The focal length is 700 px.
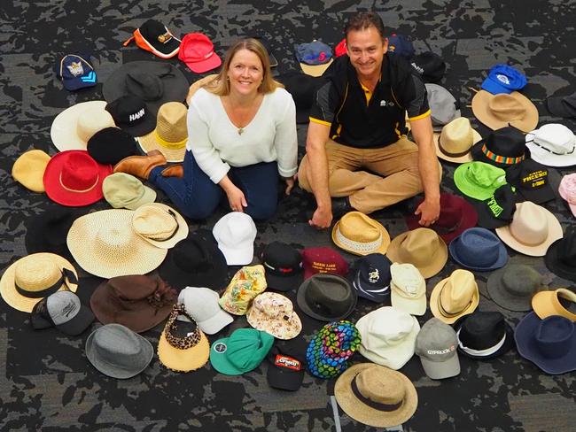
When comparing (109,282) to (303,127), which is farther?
(303,127)

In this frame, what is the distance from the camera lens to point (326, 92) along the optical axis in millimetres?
3252

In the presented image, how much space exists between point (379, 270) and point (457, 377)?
580 millimetres

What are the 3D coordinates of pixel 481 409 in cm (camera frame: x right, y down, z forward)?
(82, 82, 294)

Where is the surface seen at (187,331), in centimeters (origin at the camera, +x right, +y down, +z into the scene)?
(-44, 51, 307)

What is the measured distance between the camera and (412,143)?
11.8 ft

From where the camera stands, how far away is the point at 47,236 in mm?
3311

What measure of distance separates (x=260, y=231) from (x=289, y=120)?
0.61 metres

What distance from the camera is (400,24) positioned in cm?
461

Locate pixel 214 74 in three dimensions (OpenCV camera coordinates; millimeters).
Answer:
(-446, -851, 4203)

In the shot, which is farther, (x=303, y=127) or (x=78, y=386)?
(x=303, y=127)

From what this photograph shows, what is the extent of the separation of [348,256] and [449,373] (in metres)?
0.76

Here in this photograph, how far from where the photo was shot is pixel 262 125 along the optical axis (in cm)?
322

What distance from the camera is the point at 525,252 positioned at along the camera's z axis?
3424 millimetres

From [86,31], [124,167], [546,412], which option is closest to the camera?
[546,412]

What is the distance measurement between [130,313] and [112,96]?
1480 millimetres

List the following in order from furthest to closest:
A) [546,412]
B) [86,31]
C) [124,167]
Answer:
[86,31] > [124,167] > [546,412]

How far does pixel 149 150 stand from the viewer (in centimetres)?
377

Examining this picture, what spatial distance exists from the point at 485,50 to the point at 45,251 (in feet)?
9.68

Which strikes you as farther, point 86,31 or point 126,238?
point 86,31

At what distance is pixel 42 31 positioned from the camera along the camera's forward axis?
443 cm

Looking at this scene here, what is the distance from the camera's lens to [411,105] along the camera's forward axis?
3.28m

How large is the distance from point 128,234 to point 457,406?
66.3 inches
